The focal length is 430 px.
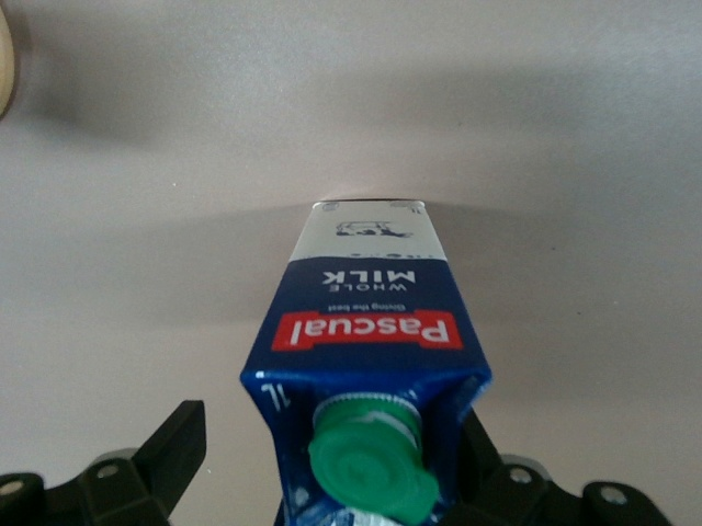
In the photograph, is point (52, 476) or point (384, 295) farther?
point (52, 476)

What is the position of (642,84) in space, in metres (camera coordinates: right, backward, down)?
(0.175, -0.257, -0.112)

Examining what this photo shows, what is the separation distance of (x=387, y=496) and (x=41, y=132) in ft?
1.02

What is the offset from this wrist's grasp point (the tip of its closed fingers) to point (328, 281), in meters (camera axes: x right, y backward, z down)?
(0.000, -0.004, -0.057)

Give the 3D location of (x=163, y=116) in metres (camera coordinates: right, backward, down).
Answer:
(-0.122, -0.271, -0.097)

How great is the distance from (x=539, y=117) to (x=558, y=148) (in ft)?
0.08

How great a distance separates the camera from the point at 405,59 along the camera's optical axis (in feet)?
0.84

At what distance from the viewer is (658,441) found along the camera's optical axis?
36.4cm

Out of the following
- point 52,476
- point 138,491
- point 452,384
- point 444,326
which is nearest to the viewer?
point 138,491

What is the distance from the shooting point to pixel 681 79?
255mm

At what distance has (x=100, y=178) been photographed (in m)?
0.29

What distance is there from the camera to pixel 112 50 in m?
0.26

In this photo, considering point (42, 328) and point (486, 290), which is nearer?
point (486, 290)

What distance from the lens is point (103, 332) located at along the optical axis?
33.6cm

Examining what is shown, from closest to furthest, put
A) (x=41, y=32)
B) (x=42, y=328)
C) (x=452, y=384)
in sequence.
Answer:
(x=452, y=384) → (x=41, y=32) → (x=42, y=328)

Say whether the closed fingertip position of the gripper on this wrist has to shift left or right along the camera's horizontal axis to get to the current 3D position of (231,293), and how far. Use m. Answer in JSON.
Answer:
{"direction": "left", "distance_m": 0.082}

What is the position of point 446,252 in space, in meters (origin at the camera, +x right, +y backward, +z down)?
(0.066, -0.302, -0.011)

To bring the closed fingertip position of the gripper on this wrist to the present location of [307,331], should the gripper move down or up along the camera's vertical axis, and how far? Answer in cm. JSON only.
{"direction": "up", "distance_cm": 4.2}

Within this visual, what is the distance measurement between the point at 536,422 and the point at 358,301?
0.936ft

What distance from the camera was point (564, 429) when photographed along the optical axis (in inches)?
14.24

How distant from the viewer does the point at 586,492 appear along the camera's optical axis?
3.84 inches

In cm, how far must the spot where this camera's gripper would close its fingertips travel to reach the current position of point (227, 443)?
25.6

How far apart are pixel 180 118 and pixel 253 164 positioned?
5.4cm

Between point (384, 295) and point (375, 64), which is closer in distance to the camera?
point (384, 295)

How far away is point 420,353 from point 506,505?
4.3 cm

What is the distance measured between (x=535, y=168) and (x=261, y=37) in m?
0.19

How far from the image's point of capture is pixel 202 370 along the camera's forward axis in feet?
1.14
